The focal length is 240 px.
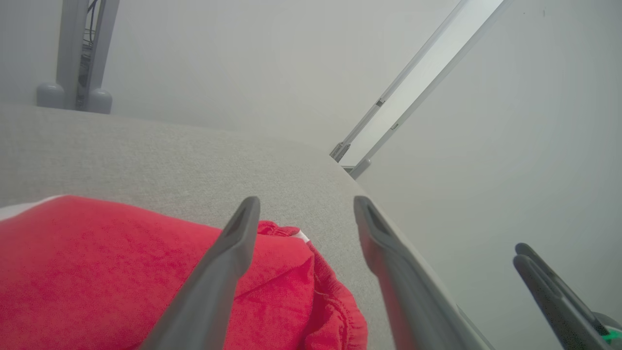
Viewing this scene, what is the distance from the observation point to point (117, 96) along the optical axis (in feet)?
1.597

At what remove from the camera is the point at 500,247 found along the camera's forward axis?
2.363ft

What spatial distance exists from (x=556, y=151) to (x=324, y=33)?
0.730 m

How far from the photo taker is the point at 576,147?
623mm

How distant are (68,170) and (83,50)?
1.173ft

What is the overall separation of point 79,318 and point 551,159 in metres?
0.962

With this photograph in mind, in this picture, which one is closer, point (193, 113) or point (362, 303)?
point (362, 303)

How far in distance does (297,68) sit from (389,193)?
0.583 m

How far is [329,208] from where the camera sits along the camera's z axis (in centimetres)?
40.5

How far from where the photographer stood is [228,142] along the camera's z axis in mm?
374

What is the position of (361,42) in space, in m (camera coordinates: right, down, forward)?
(0.168, -0.417, 0.780)

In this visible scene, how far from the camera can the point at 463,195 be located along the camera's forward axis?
795mm

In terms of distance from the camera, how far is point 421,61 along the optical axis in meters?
0.958

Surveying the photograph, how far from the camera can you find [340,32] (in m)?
0.700

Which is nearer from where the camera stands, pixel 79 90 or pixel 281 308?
pixel 281 308

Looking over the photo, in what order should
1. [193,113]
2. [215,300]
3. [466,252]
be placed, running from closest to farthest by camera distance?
[215,300] < [193,113] < [466,252]

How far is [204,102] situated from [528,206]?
3.131 feet

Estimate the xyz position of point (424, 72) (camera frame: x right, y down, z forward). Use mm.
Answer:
(466, -401, 976)

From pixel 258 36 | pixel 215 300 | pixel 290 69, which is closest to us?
pixel 215 300

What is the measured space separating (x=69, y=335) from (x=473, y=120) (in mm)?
977

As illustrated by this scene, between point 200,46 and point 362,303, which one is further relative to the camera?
point 200,46

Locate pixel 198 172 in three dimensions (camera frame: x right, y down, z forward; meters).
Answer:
(-0.128, 0.003, 0.275)

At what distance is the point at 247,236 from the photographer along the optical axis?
8.4cm
